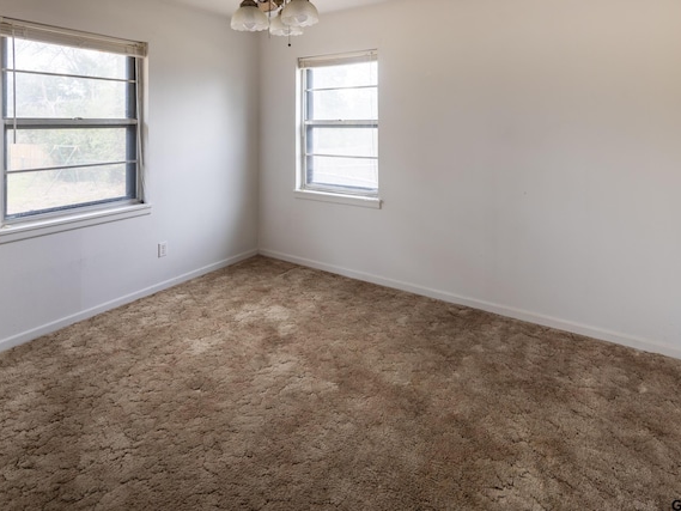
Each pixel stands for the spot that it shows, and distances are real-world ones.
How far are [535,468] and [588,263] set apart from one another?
171 centimetres

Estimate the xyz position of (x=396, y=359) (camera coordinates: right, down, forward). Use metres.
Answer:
(0.35, 0.65, 2.86)

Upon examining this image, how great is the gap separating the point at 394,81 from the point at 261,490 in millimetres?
3215

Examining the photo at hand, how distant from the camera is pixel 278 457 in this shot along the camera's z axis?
6.48ft

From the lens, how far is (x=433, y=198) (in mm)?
3778

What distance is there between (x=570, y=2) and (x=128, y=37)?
3.13 m

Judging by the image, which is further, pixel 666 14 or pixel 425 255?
pixel 425 255

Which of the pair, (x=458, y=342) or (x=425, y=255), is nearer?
(x=458, y=342)

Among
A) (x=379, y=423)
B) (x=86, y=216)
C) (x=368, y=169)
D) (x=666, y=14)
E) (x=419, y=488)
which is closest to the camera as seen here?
(x=419, y=488)

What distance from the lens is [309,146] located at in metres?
4.67

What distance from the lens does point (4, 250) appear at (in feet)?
9.53

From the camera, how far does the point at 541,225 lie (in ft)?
10.7

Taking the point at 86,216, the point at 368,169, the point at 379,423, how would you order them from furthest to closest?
1. the point at 368,169
2. the point at 86,216
3. the point at 379,423

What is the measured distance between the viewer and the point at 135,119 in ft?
12.2

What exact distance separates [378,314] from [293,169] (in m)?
1.88

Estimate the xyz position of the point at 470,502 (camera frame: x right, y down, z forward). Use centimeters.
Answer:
(49, 93, 173)

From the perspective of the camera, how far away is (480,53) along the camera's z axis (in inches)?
132

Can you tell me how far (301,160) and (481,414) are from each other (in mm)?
3164

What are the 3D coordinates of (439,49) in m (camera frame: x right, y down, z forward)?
(0.77, -1.60, 3.56)

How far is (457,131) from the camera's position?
11.7 feet

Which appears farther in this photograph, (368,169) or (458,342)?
(368,169)

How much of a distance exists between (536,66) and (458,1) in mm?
803

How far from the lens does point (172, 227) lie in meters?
4.11
